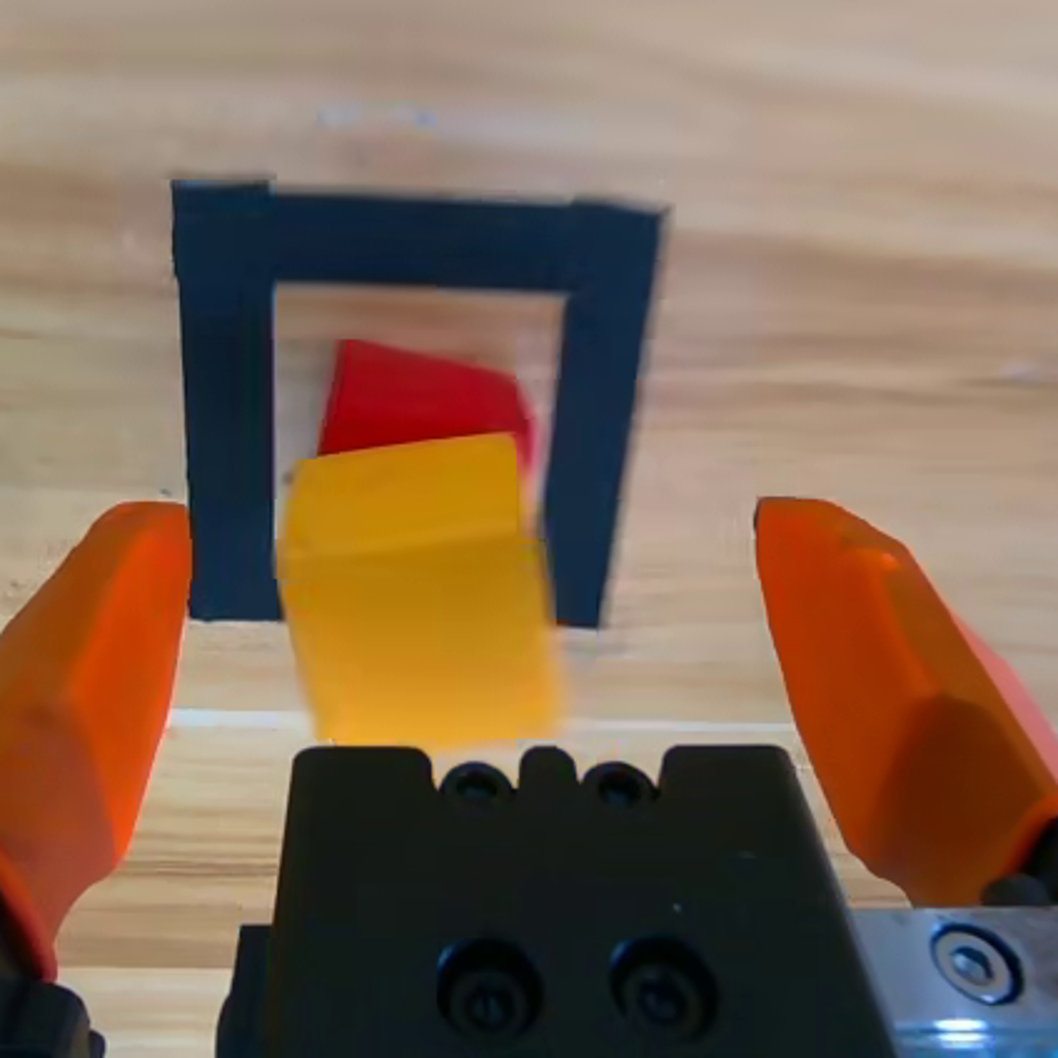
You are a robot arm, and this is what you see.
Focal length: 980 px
The yellow cube near (x=412, y=572) has a width of 3.9 centimetres.
